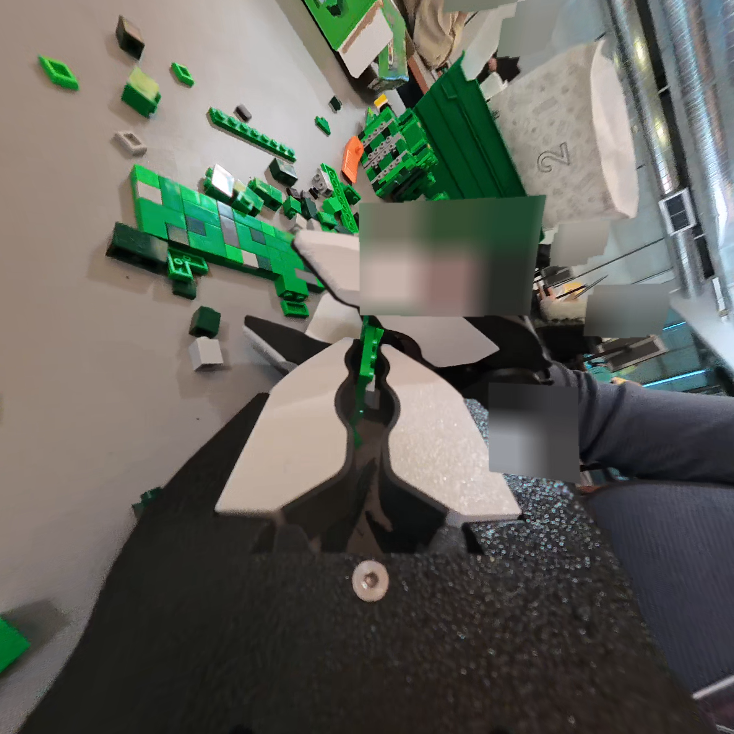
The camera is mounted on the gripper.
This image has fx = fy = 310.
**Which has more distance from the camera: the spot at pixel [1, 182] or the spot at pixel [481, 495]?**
the spot at pixel [1, 182]

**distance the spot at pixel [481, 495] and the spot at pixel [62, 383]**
4.5 in

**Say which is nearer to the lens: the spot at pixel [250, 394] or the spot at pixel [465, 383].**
the spot at pixel [250, 394]

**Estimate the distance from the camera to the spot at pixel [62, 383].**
3.4 in

